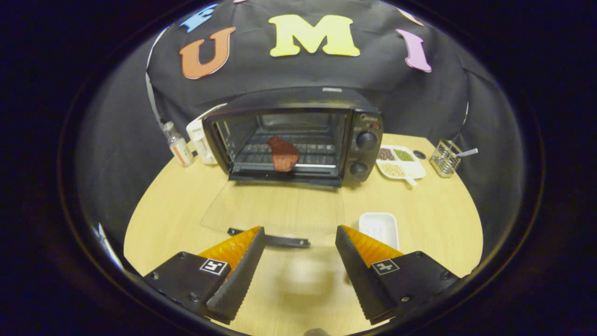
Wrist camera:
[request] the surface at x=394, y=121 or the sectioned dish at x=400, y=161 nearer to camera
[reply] sectioned dish at x=400, y=161
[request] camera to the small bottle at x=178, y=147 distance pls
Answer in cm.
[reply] 37.7
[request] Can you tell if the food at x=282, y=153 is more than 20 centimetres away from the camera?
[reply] yes
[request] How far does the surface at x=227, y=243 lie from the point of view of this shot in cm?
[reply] 10.1
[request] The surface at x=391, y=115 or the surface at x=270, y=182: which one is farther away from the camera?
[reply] surface at x=391, y=115
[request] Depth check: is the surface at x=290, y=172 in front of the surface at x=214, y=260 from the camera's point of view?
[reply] no
